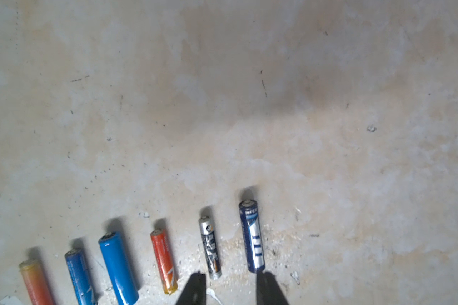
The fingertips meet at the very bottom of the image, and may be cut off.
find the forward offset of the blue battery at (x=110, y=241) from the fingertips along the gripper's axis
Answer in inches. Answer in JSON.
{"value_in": 2.2}

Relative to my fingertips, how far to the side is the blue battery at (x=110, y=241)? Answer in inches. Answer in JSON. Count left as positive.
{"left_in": 3.0}

